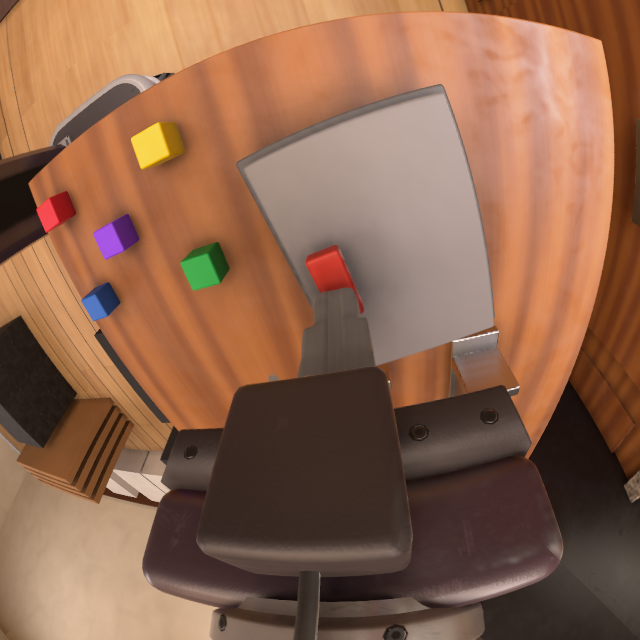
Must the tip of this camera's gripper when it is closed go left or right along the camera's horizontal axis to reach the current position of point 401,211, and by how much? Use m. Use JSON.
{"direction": "right", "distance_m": 0.031}

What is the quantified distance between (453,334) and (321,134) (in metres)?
0.14

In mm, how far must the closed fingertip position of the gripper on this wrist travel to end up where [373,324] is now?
35

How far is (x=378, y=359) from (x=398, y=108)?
15.3 cm

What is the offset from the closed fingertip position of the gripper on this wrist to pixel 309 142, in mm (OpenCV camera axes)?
(-15, -80, -33)

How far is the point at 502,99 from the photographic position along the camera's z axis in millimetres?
145

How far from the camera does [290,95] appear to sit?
15.7cm

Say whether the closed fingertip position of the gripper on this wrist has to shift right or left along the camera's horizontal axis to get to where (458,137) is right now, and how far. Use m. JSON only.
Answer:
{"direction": "right", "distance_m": 0.058}

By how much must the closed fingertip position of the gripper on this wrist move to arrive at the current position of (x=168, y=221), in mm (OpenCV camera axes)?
(-131, -74, 51)

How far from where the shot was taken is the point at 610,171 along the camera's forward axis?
155mm

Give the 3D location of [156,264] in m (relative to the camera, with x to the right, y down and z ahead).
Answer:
(-0.142, -0.048, 0.231)

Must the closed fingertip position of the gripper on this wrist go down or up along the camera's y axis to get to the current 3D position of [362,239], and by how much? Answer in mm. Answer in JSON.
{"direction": "up", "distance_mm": 38}

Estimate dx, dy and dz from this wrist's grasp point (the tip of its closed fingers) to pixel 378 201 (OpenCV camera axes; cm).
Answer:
(1.9, -5.5, -1.8)

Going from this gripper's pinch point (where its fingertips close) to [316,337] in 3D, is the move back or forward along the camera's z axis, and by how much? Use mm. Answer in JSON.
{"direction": "back", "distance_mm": 39}

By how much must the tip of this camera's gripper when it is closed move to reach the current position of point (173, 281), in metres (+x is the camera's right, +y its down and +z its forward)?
(-0.139, -0.029, 0.082)

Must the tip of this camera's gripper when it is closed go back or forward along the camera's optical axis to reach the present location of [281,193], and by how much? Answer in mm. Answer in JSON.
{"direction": "back", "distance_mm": 18}

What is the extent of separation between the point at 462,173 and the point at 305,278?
103mm

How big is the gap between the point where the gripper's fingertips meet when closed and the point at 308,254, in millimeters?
35

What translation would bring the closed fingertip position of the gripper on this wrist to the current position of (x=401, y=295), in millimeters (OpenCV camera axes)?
(37, -10, 13)

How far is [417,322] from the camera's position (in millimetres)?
181
